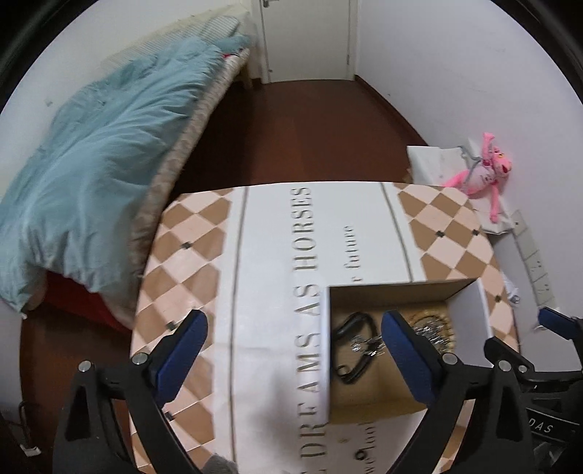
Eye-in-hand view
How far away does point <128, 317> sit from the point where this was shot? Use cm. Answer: About 32.2 cm.
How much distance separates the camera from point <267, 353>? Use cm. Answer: About 22.7 cm.
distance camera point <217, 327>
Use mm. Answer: About 243 mm.
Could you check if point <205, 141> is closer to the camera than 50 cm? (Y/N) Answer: N.
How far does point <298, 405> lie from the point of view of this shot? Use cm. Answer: About 19.5 cm.
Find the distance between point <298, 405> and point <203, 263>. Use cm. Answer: About 21.5 cm.
